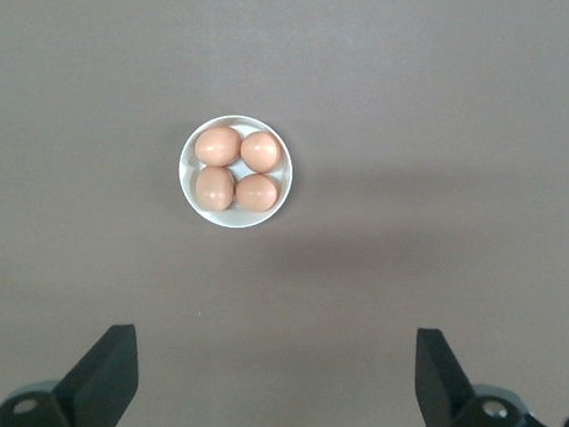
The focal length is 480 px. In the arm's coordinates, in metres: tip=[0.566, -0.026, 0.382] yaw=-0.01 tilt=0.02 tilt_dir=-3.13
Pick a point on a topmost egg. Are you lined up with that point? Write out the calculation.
Topmost egg: pixel (218, 144)
Where the gripper would land: (307, 178)
Offset right in the picture ≈ -0.090 m
Offset up in the picture ≈ 0.044 m
Picture right, in the arm's axes = (cos(yaw), sin(yaw)) = (cos(-0.01), sin(-0.01)) = (1.000, -0.010)
Picture up, in the arm's axes = (-sin(yaw), cos(yaw)) = (0.010, 1.000)
Move = offset right · picture right + offset up · picture up = -0.090 · (1.000, -0.010) + 0.044 · (0.010, 1.000) = (-0.090, 0.045) m
New position = tip + move = (0.566, -0.026) + (-0.090, 0.045) = (0.476, 0.019) m
Length of the move = √((-0.090)² + 0.045²) = 0.101 m
Lined up (within 0.02 m)? 0.101 ≥ 0.02, so no
